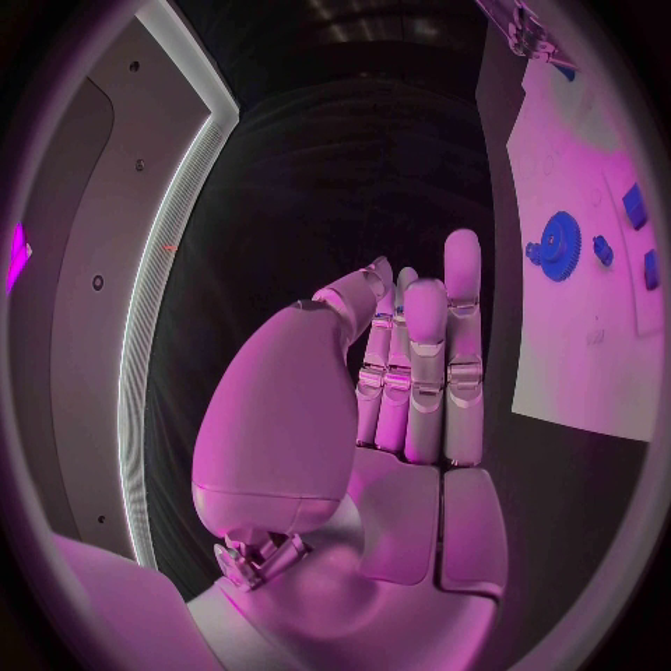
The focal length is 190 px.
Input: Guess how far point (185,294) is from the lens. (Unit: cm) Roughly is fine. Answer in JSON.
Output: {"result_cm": 89}
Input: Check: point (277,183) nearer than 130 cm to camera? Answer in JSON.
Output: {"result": true}
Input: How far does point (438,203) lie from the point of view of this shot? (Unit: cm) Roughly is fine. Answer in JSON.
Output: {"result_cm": 50}
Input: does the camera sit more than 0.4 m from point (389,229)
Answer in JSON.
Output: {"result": true}
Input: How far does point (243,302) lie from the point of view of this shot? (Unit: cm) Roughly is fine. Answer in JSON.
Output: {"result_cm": 71}
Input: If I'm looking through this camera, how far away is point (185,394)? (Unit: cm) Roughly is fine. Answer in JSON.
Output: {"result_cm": 80}
